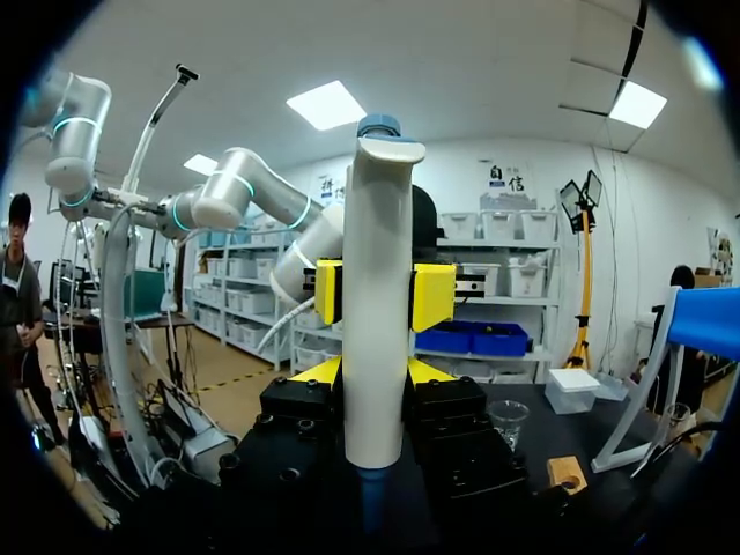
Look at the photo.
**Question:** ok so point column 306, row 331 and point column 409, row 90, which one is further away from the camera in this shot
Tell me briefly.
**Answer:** Point column 306, row 331 is further away.

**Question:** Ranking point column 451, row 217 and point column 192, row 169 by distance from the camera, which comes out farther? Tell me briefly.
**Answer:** Point column 192, row 169 is the farther one.

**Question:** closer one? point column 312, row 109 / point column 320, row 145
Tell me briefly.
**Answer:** Point column 312, row 109 sits closer.

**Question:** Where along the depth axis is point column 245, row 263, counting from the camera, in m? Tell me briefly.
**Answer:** It's roughly 2.77 meters from the lens.

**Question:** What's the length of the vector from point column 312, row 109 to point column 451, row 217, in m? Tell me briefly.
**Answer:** Roughly 1.65 meters.

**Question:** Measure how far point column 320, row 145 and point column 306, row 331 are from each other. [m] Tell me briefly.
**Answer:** ~2.18 meters

